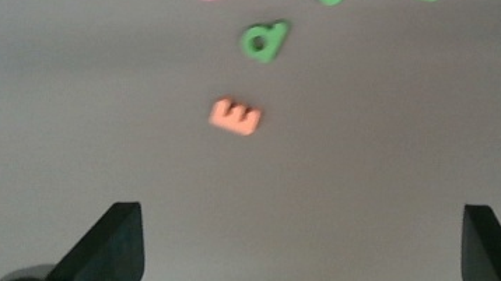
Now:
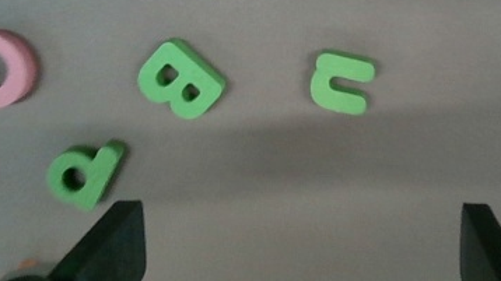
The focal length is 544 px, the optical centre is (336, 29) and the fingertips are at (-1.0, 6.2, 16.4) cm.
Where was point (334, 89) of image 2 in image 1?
out of view
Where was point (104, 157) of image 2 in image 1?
[277, 29]
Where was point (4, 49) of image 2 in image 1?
out of view
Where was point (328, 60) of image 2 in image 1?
out of view
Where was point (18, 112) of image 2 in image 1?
[224, 2]
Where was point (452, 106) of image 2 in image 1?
out of view
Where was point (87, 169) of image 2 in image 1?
[266, 37]
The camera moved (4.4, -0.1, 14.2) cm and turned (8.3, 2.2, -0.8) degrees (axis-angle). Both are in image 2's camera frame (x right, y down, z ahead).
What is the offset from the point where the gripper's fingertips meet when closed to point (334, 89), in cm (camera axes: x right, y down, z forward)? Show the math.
Match in image 1: out of view, so can't triangulate
Depth ~ 22.5 cm
Right of the camera = (x - centre x) * depth / focal length = (334 - 336) * 22.5 / 544 = -0.1 cm
Down from the camera = (y - centre y) * depth / focal length = (89 - 29) * 22.5 / 544 = 2.5 cm
Offset = (right, down, depth) - fingertips = (-0.1, 2.5, 22.5) - (-1.0, 6.2, 16.4) = (0.9, -3.7, 6.1) cm
Would closing now pinch that exact spot? no
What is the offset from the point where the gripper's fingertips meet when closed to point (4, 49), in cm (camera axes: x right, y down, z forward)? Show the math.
Match in image 1: out of view, so can't triangulate
Depth ~ 21.8 cm
Right of the camera = (x - centre x) * depth / focal length = (4 - 336) * 21.8 / 544 = -13.3 cm
Down from the camera = (y - centre y) * depth / focal length = (49 - 29) * 21.8 / 544 = 0.8 cm
Offset = (right, down, depth) - fingertips = (-13.3, 0.8, 21.8) - (-1.0, 6.2, 16.4) = (-12.3, -5.4, 5.4) cm
Would closing now pinch that exact spot? no
